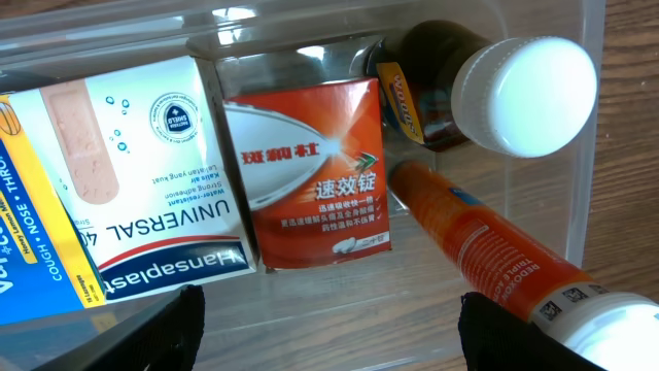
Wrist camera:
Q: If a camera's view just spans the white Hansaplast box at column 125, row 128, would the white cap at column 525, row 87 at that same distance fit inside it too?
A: yes
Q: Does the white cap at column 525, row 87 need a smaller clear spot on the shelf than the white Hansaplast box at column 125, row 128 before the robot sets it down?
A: yes
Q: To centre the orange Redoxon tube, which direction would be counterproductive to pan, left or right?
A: left
